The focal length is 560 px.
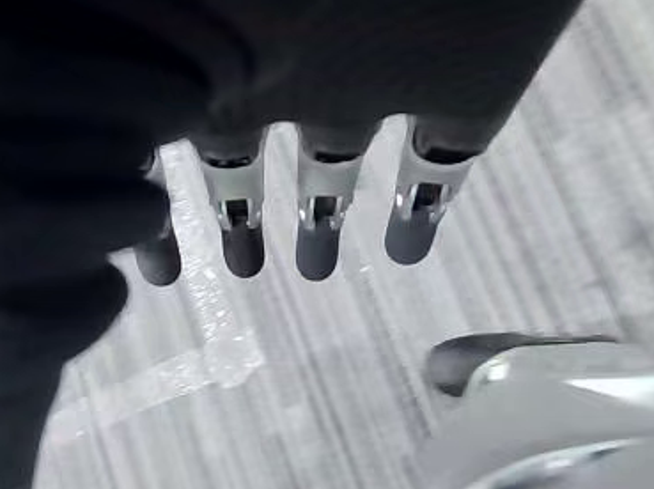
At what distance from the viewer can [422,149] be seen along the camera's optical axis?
0.455ft

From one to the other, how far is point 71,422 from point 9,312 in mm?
893

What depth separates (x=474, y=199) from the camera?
61.8 centimetres

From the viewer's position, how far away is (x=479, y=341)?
591mm

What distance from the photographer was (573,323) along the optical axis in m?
0.58

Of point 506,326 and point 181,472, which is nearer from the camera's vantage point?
point 506,326

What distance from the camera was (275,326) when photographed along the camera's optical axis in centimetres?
68.8

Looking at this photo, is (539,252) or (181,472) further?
(181,472)

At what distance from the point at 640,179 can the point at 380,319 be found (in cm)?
26.8

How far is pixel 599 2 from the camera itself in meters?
0.60

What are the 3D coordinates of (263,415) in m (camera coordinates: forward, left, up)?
(0.686, 0.079, -0.216)

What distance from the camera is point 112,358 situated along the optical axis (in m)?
0.79

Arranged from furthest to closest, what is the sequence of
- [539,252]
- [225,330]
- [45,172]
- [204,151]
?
[225,330] → [539,252] → [204,151] → [45,172]

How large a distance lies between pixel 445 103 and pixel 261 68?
0.121ft

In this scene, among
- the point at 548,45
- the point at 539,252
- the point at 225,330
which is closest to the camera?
the point at 548,45

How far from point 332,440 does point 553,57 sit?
1.490 feet

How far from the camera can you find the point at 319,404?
0.66 meters

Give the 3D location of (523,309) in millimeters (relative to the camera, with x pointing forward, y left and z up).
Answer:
(594, -192, -67)

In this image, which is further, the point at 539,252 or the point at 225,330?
the point at 225,330

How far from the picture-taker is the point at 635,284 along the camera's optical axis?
57.0 cm

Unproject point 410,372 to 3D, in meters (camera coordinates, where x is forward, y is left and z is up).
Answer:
(0.626, -0.091, -0.142)

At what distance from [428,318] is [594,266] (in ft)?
0.52
